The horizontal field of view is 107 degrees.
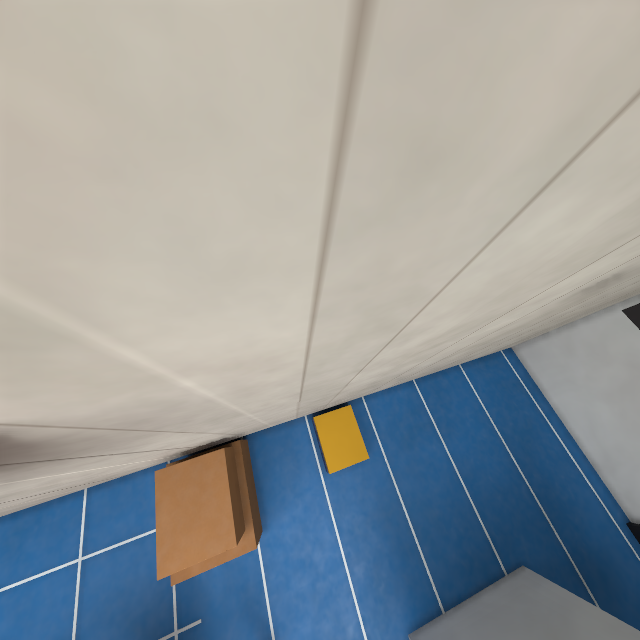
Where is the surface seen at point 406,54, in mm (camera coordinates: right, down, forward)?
(29, -88, 78)

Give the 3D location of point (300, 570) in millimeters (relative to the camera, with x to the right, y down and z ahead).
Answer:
(-98, 1257, 1181)

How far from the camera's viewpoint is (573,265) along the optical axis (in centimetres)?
36.2

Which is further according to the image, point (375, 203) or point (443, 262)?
point (443, 262)

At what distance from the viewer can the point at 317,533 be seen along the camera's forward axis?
49.27 inches

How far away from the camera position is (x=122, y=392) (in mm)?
256

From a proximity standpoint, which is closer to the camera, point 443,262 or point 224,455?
point 443,262

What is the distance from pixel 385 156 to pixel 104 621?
6.441 ft

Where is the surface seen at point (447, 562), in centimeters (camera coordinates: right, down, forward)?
(67.8, 128.9, 125.1)

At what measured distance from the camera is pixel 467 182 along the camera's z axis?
13.8 centimetres

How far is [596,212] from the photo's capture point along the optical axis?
225 mm

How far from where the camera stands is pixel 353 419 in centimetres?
140.9

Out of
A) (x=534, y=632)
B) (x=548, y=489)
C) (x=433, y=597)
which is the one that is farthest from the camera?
(x=548, y=489)

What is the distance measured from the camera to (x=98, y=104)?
0.219 feet

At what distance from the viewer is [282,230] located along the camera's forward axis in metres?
0.127

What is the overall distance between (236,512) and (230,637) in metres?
0.624

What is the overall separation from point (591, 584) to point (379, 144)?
2385 millimetres

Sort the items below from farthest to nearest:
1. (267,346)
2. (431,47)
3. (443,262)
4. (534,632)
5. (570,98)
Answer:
(534,632) → (267,346) → (443,262) → (570,98) → (431,47)

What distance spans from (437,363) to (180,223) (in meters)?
1.228

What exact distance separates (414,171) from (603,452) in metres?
2.363

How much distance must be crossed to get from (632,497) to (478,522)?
0.942 m

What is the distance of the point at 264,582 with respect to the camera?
45.12 inches
